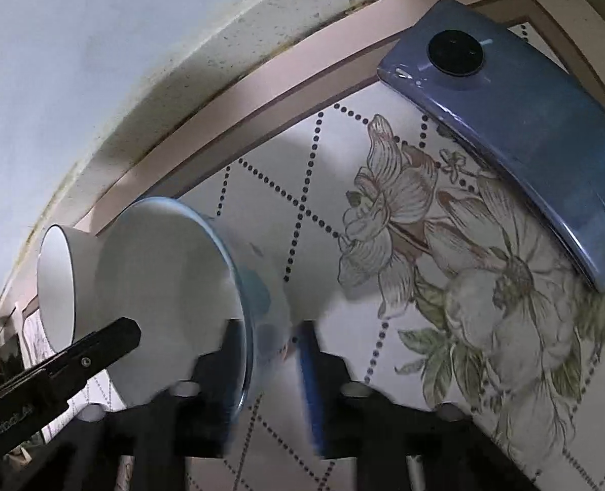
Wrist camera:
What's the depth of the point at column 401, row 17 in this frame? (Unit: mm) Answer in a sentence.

I'd say 136 mm.

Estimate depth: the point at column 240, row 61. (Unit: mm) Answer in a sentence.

The camera is 172 mm from the point at column 240, row 61.

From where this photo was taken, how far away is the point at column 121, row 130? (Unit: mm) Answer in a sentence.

The depth is 191 mm.

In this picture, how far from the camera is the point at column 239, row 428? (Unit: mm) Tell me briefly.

Approximately 173 mm.

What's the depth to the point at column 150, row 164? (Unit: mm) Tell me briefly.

Around 220 mm.

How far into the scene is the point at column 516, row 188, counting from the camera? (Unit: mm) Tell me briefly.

Depth: 112 mm.

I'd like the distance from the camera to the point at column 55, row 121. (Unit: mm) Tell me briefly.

Approximately 159 mm.

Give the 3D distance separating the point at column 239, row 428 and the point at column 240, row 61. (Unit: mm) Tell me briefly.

Around 235 mm, point to point.

